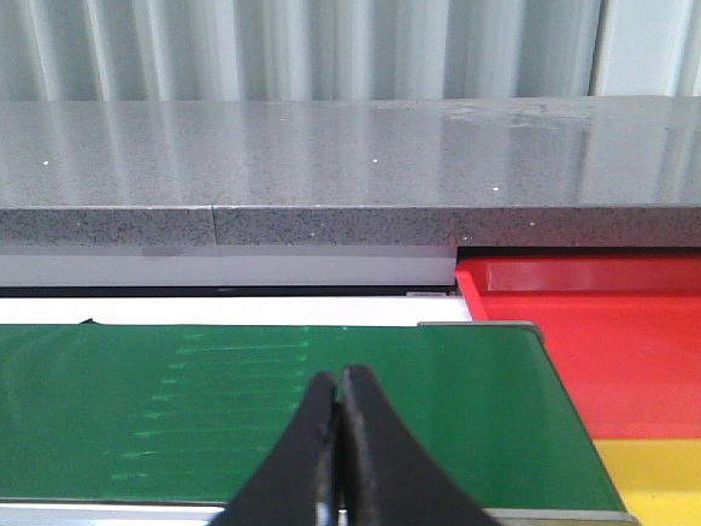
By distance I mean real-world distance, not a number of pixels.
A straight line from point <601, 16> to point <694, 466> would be 811 mm long.
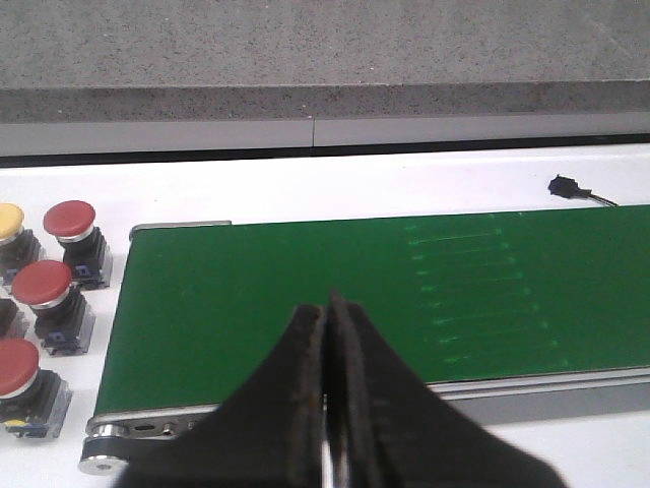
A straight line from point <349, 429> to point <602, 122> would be 638 mm long.
